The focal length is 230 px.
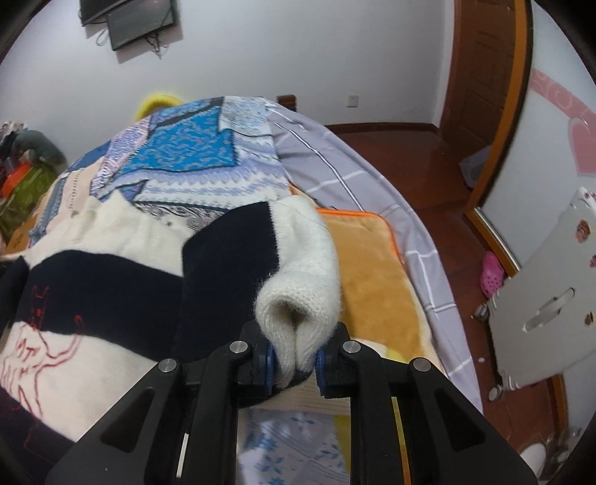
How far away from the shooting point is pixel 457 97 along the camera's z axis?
1.162 metres

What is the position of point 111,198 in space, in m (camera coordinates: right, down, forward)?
(-0.229, -0.064, 0.223)

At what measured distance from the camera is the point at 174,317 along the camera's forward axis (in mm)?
159

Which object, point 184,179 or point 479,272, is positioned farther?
point 479,272

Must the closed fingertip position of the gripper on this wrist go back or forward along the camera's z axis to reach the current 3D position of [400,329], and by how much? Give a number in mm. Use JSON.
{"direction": "forward", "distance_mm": 67}

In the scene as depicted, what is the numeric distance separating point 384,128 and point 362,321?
181.6cm

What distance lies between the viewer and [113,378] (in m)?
0.112

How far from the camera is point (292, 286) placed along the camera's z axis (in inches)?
3.27

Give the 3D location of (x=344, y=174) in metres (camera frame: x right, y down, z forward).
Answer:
(0.088, -0.123, 0.360)

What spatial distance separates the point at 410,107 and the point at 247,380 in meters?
2.064

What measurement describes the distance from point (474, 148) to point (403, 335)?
1.846m

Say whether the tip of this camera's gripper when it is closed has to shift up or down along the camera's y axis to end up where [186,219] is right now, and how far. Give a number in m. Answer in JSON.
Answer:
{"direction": "up", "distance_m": 0.071}

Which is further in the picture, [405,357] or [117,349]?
[405,357]

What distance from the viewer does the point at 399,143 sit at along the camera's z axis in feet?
4.668

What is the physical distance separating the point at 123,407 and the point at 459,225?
125.7 cm

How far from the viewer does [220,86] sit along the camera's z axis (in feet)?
3.530

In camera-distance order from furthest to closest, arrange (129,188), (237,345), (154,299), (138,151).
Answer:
1. (138,151)
2. (129,188)
3. (154,299)
4. (237,345)

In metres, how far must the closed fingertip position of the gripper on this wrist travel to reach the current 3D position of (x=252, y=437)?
0.120

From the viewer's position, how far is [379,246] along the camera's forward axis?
274mm

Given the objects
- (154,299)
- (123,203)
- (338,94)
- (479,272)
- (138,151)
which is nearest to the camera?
(154,299)

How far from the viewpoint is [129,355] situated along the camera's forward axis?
12.8cm

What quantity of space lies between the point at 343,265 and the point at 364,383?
0.625ft

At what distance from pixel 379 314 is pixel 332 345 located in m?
0.147

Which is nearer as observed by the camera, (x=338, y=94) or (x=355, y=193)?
(x=355, y=193)

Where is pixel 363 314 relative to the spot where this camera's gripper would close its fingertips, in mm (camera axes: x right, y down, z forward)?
(71, 29, 85)

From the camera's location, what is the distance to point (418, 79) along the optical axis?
122.2 cm

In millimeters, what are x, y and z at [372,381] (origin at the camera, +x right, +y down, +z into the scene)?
(26, 42, 61)
